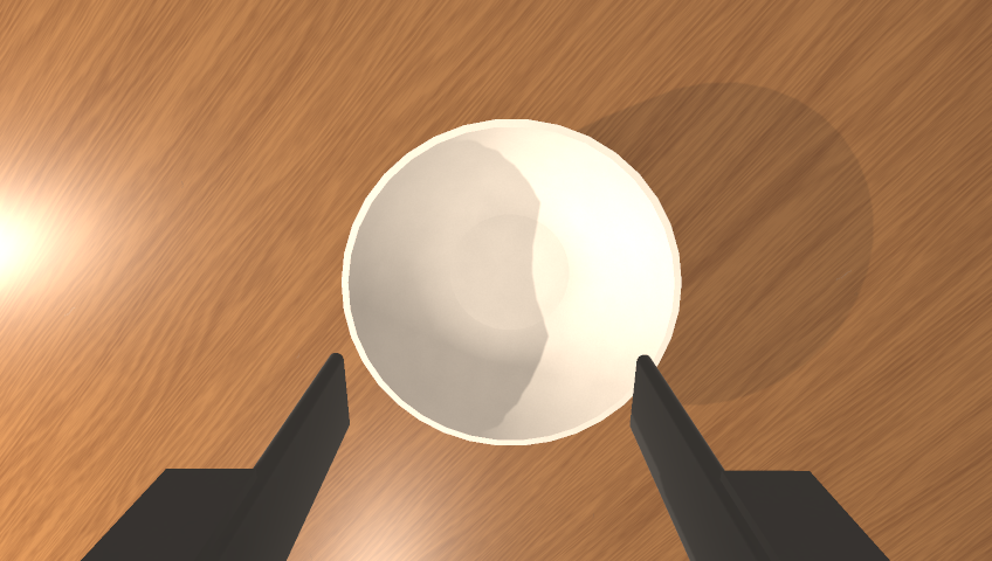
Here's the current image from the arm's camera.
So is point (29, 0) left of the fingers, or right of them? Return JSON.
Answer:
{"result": "left"}
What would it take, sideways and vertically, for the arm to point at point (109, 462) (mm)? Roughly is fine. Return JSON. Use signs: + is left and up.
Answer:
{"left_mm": 228, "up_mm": -132}
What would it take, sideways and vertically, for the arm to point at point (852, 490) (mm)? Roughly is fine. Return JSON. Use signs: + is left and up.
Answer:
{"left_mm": -212, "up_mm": -146}
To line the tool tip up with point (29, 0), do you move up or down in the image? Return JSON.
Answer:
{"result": "up"}
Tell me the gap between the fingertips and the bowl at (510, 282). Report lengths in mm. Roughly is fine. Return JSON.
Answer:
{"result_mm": 142}
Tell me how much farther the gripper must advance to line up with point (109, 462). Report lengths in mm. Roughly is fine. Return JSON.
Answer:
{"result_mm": 143}
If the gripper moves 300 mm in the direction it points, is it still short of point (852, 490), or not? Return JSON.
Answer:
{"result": false}
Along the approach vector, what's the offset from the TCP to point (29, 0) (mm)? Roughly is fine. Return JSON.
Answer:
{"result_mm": 158}
